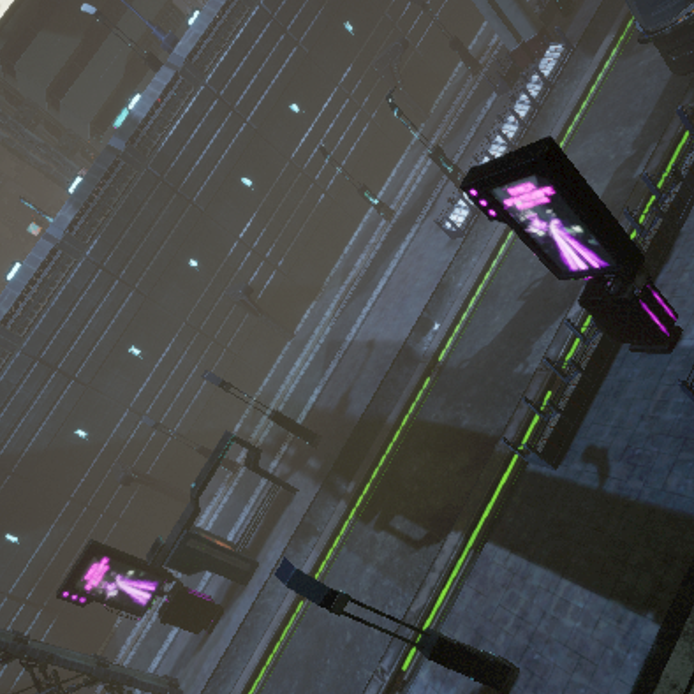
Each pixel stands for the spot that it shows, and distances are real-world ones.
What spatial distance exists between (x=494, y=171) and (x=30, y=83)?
42.2 meters

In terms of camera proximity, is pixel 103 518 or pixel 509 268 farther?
pixel 103 518

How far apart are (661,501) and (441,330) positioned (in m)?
13.1

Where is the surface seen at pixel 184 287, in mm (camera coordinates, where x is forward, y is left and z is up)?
(35001, 9459, 3168)

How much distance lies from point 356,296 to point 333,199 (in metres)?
9.72

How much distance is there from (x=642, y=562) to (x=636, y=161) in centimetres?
1558

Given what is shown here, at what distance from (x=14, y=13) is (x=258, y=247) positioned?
2262 centimetres

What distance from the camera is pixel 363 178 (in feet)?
131

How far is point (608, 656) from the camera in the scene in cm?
964

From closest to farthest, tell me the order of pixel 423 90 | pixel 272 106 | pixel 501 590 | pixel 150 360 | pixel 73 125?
pixel 501 590 < pixel 150 360 < pixel 272 106 < pixel 423 90 < pixel 73 125

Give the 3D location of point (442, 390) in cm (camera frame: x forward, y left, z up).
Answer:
(2172, -379, -178)

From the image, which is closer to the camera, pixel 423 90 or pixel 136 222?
pixel 136 222

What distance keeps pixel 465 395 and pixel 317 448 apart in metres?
7.77

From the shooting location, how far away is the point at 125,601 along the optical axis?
21521 mm

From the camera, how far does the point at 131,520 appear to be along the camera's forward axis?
33.3 m

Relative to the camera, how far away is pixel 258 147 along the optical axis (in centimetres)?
3692

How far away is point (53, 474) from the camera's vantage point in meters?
32.0

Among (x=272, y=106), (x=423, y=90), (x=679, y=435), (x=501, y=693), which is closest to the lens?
(x=501, y=693)

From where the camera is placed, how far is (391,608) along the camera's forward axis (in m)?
16.6

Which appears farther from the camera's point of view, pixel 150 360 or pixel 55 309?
pixel 150 360

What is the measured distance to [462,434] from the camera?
752 inches

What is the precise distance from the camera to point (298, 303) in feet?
125

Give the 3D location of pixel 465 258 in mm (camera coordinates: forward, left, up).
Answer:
(25262, -5302, 3733)
